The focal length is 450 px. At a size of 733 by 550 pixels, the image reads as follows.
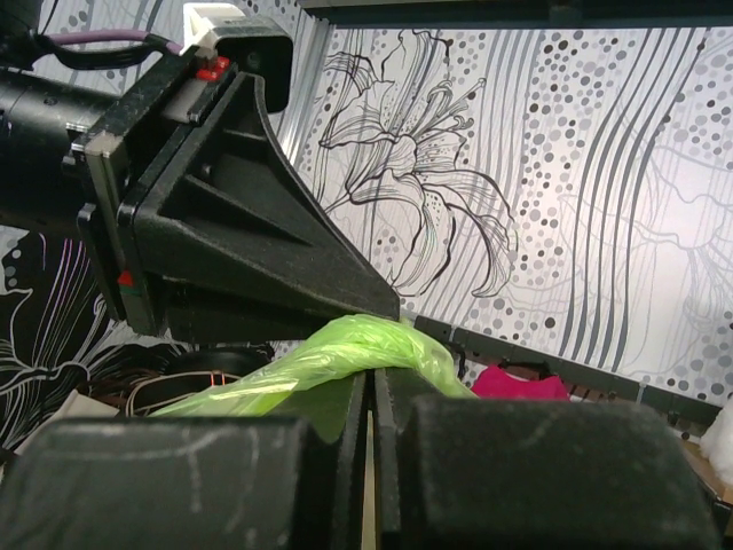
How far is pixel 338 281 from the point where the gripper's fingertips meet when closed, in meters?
0.02

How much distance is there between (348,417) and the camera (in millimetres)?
77

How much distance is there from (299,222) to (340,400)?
9.7 centimetres

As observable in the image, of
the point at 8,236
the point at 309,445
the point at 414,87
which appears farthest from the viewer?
the point at 414,87

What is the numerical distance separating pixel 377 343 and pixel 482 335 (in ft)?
1.99

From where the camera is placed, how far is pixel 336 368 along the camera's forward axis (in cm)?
10.5

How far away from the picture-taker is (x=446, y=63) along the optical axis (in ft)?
2.62

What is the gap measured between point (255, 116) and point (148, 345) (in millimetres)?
718

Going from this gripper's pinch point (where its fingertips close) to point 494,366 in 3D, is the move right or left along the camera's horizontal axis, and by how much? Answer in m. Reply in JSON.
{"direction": "right", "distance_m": 0.173}

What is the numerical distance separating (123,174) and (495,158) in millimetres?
688

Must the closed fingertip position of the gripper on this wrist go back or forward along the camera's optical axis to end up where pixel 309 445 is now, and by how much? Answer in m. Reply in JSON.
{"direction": "back", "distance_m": 0.110}

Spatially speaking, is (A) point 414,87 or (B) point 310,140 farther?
(B) point 310,140

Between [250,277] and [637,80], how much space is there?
73.0 centimetres

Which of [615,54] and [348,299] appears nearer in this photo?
[348,299]

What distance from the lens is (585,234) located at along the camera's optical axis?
664 millimetres

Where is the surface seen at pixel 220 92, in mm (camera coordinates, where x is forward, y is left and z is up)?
(172, 58, 74)

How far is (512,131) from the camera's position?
2.396 ft

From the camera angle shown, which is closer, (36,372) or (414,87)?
(36,372)

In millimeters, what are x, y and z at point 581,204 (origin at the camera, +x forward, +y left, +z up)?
(671, -323, 117)

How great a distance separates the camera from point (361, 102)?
2.858 feet

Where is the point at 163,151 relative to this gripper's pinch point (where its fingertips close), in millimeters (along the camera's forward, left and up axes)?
(2, 70, 63)

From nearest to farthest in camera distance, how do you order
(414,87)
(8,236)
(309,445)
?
(309,445)
(8,236)
(414,87)

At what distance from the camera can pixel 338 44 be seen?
91.1 centimetres

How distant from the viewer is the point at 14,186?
0.15 metres

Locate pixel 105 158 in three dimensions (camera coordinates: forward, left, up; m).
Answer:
(0.130, 0.077, 0.036)

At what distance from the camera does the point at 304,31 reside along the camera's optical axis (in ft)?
2.91
